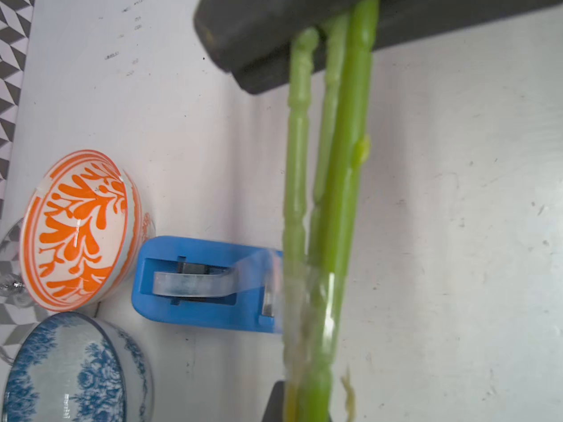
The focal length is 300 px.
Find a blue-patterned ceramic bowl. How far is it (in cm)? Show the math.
Pixel: (76, 410)
Edge pixels: (5, 389), (152, 389)
Span in pixels = 152 - 5 = 147 px
Actual span ≈ 11.0 cm
Distance = focal length * actual span / span in pixels = 300 * 11.0 / 147 = 22.4 cm
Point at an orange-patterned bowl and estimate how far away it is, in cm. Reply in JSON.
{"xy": [88, 221], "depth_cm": 26.5}
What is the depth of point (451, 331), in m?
0.177
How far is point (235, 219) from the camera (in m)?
0.241
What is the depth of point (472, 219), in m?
0.182
